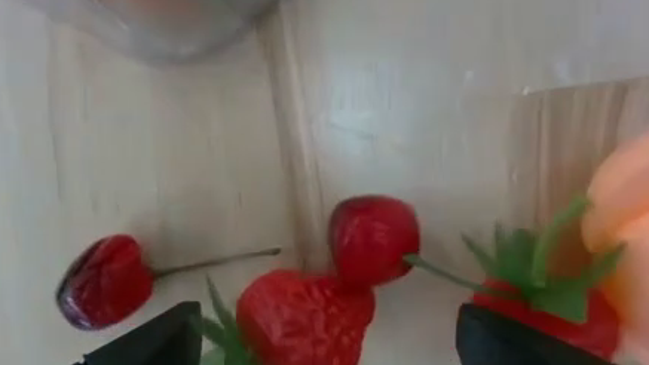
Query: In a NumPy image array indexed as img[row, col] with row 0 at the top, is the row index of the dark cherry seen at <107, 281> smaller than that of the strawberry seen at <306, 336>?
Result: yes
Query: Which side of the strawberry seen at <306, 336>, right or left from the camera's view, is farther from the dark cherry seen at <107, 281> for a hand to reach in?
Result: right
